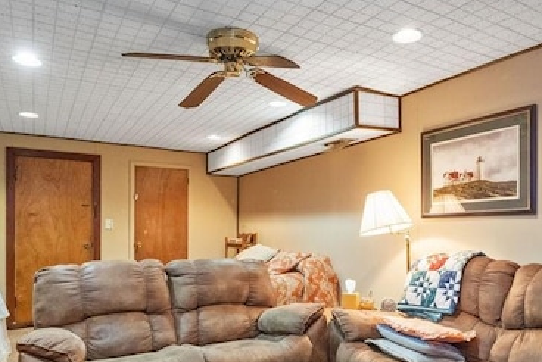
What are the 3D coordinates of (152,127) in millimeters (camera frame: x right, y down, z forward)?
(-1301, -577, 5401)

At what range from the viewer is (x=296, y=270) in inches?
182

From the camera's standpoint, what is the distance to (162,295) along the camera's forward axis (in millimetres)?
3016

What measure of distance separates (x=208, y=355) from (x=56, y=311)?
3.05 feet

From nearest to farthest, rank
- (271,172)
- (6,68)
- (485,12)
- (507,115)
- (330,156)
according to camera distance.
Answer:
(485,12)
(507,115)
(6,68)
(330,156)
(271,172)

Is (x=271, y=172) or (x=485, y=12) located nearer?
(x=485, y=12)

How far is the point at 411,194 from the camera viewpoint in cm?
377

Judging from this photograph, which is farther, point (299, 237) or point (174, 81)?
point (299, 237)

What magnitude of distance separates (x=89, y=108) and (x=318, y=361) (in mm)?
3266

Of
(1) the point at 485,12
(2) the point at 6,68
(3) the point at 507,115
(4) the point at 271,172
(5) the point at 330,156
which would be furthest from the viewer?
(4) the point at 271,172

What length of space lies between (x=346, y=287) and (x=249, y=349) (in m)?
1.71

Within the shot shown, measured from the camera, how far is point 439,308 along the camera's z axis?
2.73 meters

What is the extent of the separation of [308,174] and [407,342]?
3.03 meters

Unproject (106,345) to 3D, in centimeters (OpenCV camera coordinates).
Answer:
(-96, 97, 273)

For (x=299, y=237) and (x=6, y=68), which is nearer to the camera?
(x=6, y=68)

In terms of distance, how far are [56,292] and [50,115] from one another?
2779mm

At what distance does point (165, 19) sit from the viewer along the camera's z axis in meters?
2.70

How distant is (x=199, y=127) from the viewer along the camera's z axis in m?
5.28

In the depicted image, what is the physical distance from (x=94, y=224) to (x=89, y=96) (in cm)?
248

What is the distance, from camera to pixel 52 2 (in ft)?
8.35

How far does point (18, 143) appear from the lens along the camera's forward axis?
19.6ft

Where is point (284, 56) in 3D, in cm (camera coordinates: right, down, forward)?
(10, -81, 320)

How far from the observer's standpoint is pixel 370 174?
4.27 m
